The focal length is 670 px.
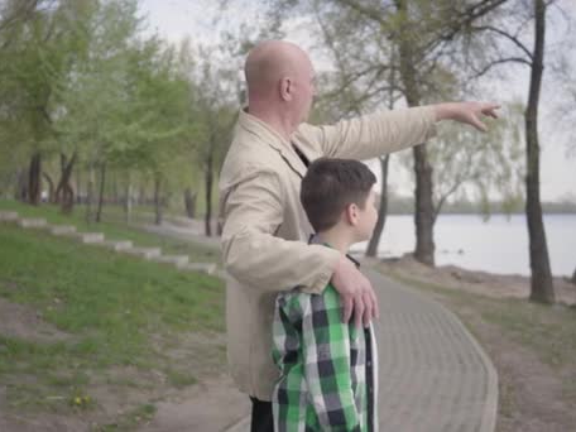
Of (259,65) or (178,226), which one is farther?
(178,226)

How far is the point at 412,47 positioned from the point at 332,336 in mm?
13754

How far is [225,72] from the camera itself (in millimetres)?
35178

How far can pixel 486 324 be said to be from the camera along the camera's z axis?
502 inches

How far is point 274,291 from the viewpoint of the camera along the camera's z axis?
217cm

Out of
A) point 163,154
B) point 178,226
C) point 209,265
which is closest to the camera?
point 209,265

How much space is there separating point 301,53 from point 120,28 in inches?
1010

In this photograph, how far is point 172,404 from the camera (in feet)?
21.2

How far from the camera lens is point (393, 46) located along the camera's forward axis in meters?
16.9

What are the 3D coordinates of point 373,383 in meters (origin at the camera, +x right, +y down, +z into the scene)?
(0.28, 0.55, 2.21)

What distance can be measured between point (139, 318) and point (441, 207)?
101 ft

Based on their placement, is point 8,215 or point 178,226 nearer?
point 8,215

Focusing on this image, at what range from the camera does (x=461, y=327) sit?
1182cm

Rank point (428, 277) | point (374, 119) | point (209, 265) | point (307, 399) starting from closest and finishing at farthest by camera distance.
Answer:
point (307, 399) < point (374, 119) < point (209, 265) < point (428, 277)

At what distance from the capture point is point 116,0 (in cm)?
2658

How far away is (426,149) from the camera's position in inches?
996

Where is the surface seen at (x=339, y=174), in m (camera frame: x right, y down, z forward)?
(0.16, -0.13, 2.12)

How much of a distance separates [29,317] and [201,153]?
101 feet

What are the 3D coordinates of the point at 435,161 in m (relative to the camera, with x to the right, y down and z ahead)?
(7.37, -2.75, 33.60)

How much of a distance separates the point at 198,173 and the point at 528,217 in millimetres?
29928

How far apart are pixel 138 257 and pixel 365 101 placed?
9090 mm

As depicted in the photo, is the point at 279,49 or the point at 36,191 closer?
the point at 279,49

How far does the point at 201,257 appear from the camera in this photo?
22885 mm
